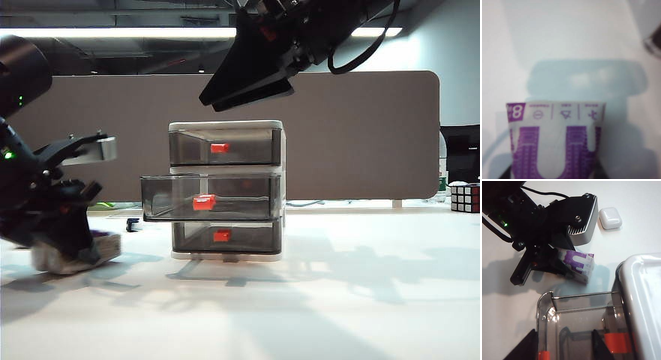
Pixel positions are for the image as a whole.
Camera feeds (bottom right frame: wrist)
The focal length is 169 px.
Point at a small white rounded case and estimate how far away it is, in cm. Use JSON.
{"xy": [610, 217], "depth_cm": 36.9}
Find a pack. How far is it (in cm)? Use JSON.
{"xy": [580, 263], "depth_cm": 26.5}
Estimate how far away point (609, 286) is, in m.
0.308
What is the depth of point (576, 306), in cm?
28.1
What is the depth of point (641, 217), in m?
0.400
